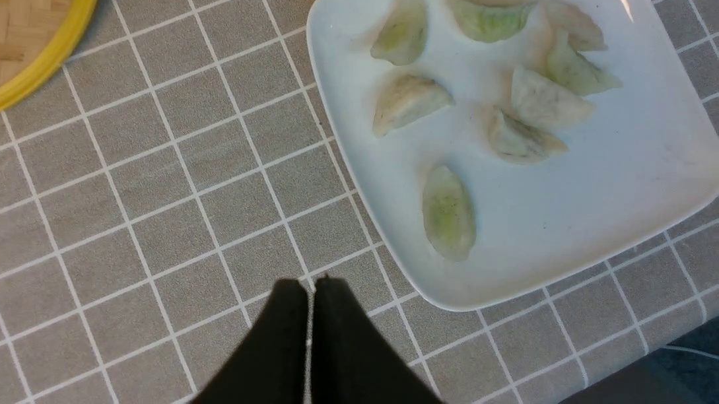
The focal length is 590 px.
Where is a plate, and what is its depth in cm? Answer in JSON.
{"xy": [599, 193], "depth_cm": 40.5}
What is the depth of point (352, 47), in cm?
40.1
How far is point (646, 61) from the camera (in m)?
0.41
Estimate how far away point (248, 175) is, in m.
0.40
